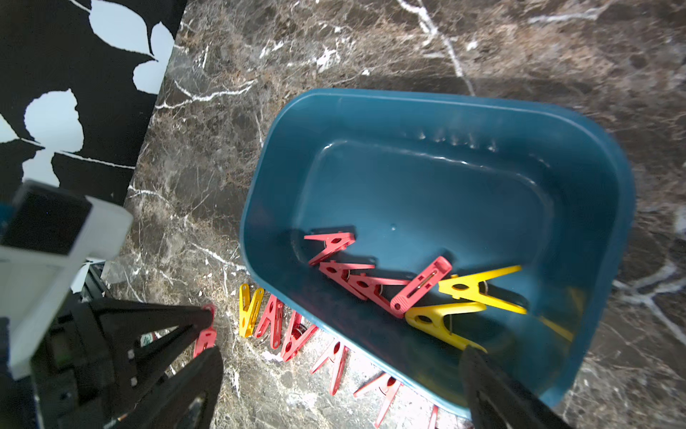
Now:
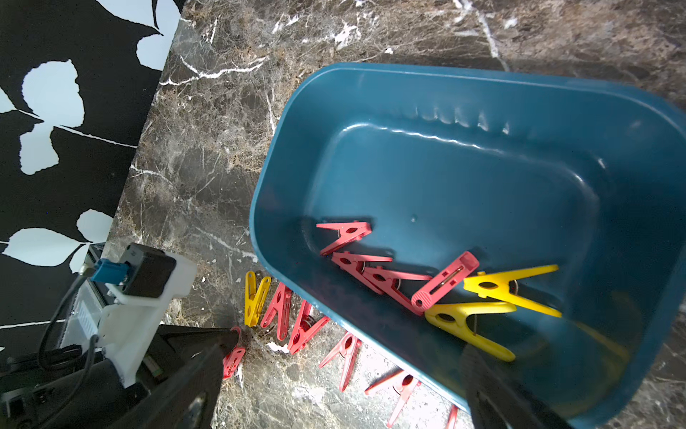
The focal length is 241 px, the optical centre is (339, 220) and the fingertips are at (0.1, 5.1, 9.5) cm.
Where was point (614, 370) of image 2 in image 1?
[567, 358]
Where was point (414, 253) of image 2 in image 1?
[395, 259]
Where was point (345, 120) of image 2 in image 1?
[327, 138]
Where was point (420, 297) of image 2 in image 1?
[398, 301]
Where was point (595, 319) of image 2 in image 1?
[556, 314]
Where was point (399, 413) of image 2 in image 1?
[386, 413]
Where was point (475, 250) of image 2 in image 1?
[446, 254]
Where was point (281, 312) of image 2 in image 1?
[274, 321]
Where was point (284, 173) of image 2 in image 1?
[272, 189]
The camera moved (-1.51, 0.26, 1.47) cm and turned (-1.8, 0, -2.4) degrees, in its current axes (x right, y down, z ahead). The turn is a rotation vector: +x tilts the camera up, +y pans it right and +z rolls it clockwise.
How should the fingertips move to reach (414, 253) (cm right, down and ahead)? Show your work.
In image 1: (395, 259)
Lens distortion: small
Without the rotation = (395, 259) rotated by (1.8, 0, 2.4) degrees = (393, 254)
Shift in x = 393 − 414 = -21 px
Pixels from centre = 393 − 339 = 54 px
Depth = (focal length × move right − pixels from centre × move ahead) ÷ shift = (241 × (-1.51) − 54 × 1.47) ÷ (-21) = (-363.91 − 79.38) ÷ (-21) = -443.29 ÷ (-21) = 21.1 cm
Right of the camera ≈ 6.6 cm
Down from the camera ≈ 2.7 cm
Offset = (right, down, depth) − fingertips = (6.6, 2.7, 21.1) − (0.1, 5.1, 9.5) = (6.5, -2.4, 11.6) cm
Between the fingers? no
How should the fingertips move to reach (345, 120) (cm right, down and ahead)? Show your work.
In image 1: (327, 138)
Lens distortion: small
Without the rotation = (327, 138) rotated by (1.8, 0, 2.4) degrees = (331, 129)
Shift in x = 331 − 345 = -14 px
Pixels from centre = 331 − 339 = -8 px
Depth = (focal length × move right − pixels from centre × move ahead) ÷ shift = (241 × (-1.51) − (-8) × 1.47) ÷ (-14) = (-363.91 − (-11.76)) ÷ (-14) = -352.15 ÷ (-14) = 25.2 cm
Right of the camera ≈ 0.6 cm
Down from the camera ≈ -9.7 cm
Offset = (right, down, depth) − fingertips = (0.6, -9.7, 25.2) − (0.1, 5.1, 9.5) = (0.5, -14.8, 15.7) cm
Between the fingers? no
